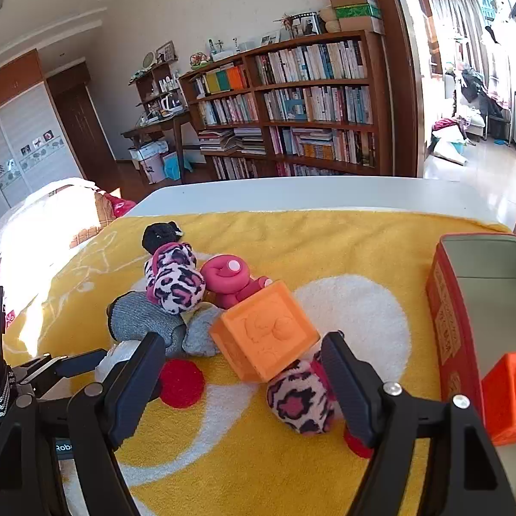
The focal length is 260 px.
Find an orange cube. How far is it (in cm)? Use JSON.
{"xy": [264, 329], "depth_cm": 17.3}
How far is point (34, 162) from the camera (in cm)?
255.6
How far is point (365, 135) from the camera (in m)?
1.173
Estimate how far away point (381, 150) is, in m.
1.134
